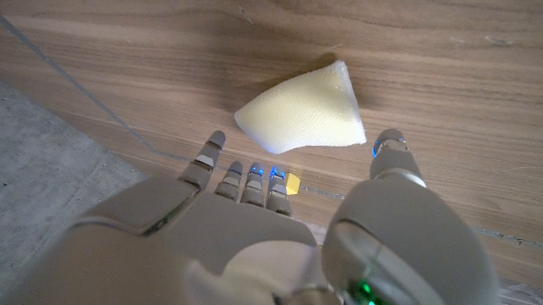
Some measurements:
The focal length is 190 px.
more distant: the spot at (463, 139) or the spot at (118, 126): the spot at (118, 126)
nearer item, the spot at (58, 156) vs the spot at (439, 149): the spot at (439, 149)
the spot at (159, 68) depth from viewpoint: 7.7 inches
